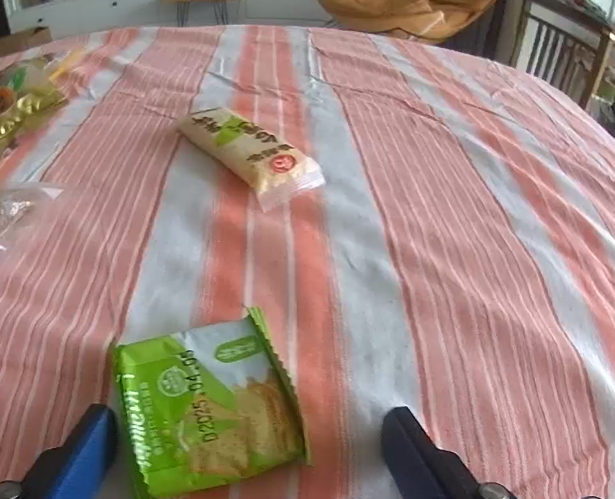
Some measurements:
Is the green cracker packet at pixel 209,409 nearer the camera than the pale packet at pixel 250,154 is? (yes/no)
Yes.
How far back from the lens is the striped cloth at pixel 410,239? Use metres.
~0.179 m.
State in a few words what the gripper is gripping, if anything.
Nothing
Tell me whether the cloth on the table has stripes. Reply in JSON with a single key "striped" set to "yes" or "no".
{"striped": "yes"}
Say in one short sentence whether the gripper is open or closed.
The gripper is open.
